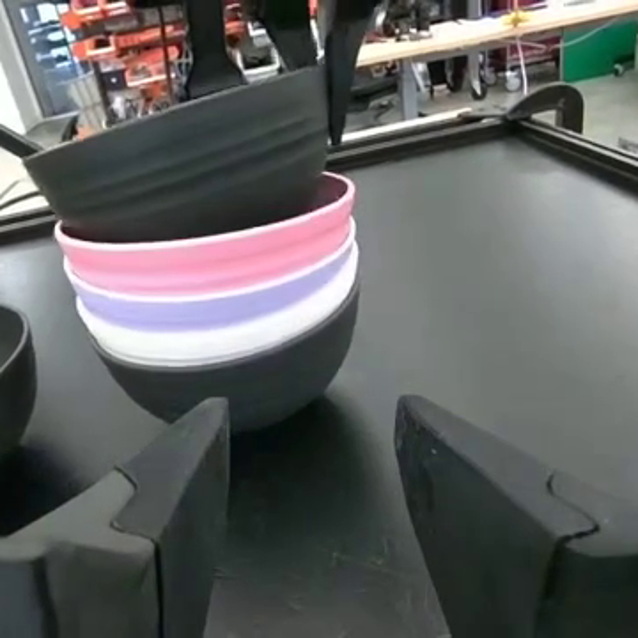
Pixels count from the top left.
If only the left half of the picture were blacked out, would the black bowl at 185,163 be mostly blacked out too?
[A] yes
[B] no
[A] yes
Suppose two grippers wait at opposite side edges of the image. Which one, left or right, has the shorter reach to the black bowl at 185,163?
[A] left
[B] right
[A] left
